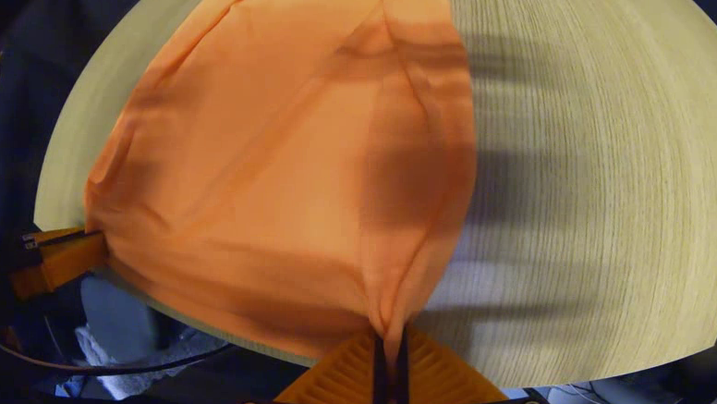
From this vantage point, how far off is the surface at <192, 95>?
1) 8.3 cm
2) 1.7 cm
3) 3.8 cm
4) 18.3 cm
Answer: 4
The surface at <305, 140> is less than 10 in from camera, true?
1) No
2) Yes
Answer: 2
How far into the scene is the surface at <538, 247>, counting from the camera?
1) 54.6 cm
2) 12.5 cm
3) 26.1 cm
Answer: 2
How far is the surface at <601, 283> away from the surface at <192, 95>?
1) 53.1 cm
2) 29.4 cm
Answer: 2
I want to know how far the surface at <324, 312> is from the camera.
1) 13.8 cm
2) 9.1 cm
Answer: 1
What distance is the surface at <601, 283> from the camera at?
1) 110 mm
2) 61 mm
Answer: 1
